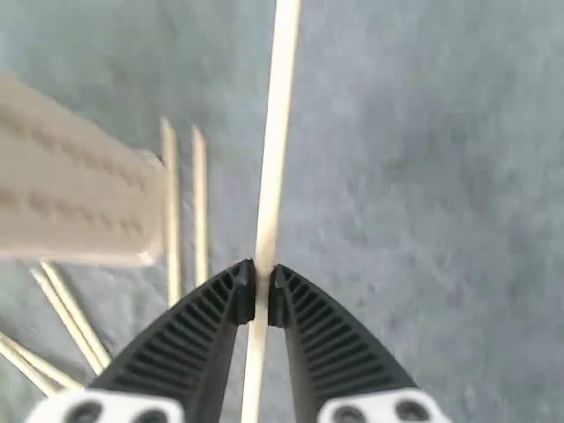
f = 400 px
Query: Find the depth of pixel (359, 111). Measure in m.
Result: The depth is 0.253 metres.
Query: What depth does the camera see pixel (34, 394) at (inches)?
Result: Approximately 10.3 inches.
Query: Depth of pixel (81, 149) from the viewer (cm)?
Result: It's roughly 18.8 centimetres from the lens.
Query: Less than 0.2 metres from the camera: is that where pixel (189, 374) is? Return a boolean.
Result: True
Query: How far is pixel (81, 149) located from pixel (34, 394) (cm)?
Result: Close to 18.1 centimetres.
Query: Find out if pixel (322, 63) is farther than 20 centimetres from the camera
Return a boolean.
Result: True
